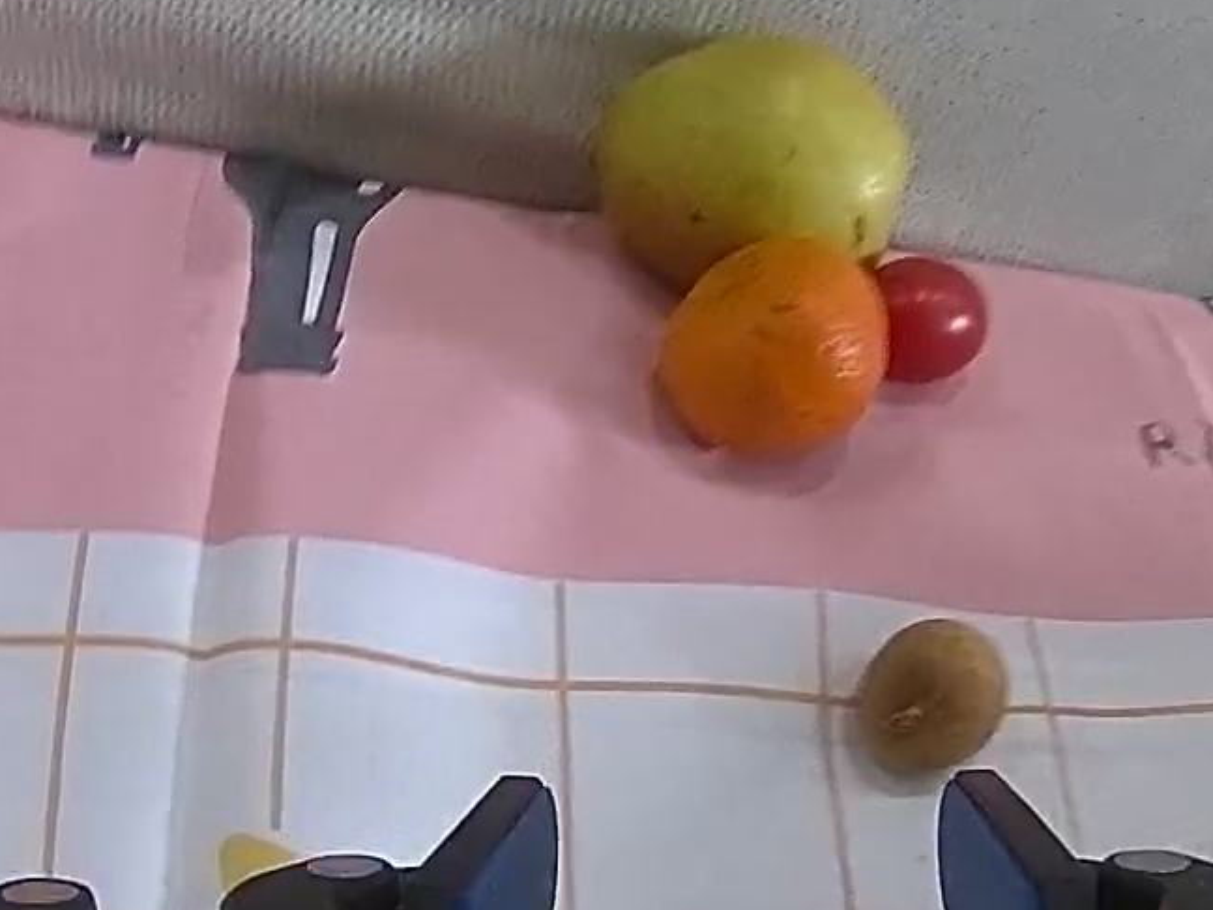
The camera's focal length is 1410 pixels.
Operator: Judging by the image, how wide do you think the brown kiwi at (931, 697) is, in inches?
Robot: 1.0 inches
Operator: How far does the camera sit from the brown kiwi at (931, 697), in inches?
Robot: 9.5 inches
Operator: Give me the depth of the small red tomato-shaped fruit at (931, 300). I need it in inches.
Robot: 11.9 inches
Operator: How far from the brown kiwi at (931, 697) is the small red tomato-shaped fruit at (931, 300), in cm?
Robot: 9.8 centimeters
